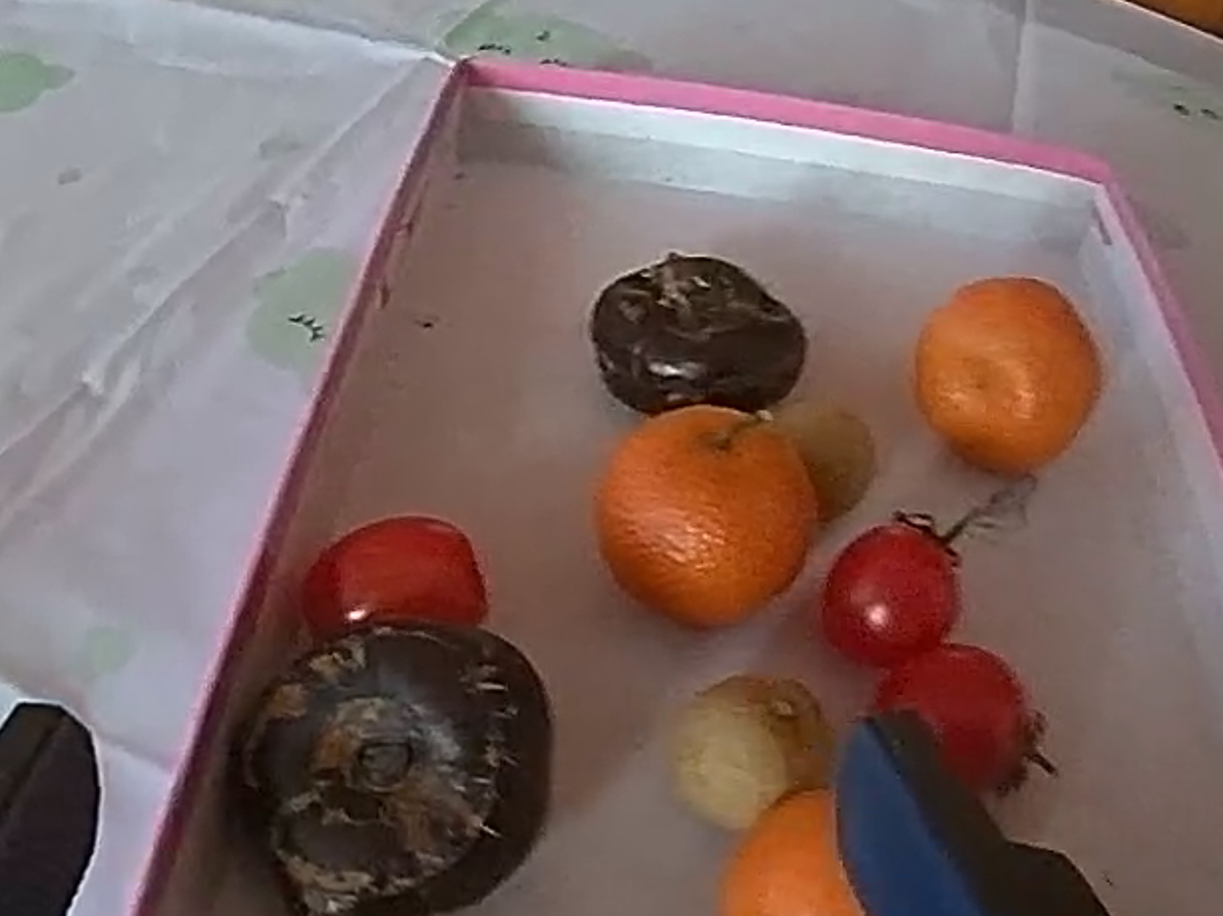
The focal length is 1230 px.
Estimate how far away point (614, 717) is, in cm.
20.7
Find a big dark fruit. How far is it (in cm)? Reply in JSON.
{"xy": [389, 767], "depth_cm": 16.8}
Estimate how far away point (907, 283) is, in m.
0.304
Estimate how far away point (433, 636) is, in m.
0.177
